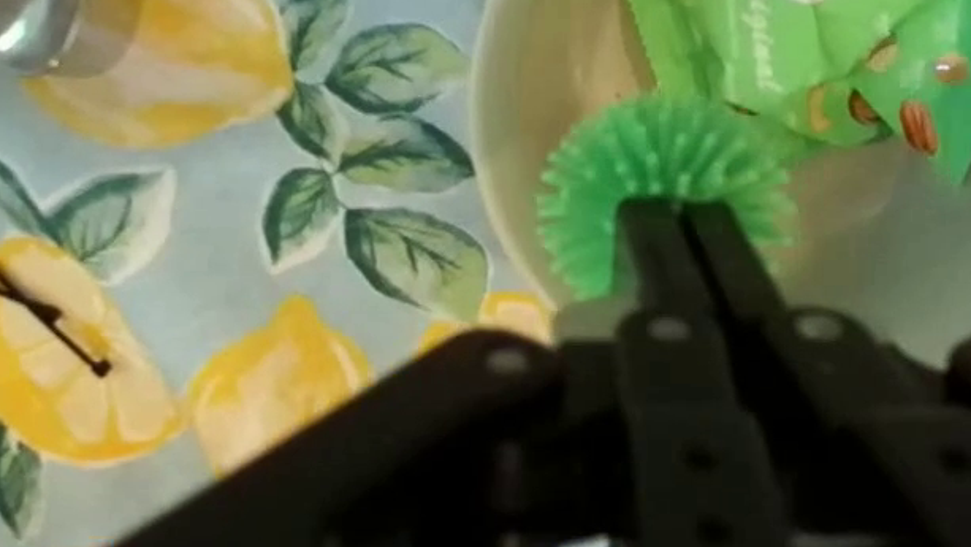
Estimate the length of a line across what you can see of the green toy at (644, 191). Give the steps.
Actual span ≈ 4.0 cm
Endpoints: (535, 209), (787, 169)
Apparent span = √((787 − 535)² + (209 − 169)²) = 255 px
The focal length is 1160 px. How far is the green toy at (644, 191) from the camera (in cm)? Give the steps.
Depth = focal length × actual span / apparent span = 1160 × 4.0 / 255 = 18.2 cm
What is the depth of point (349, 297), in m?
0.341
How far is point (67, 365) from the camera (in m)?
0.359
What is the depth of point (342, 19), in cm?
32.1
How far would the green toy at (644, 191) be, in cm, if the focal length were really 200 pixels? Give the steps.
Depth = focal length × actual span / apparent span = 200 × 4.0 / 255 = 3.1 cm
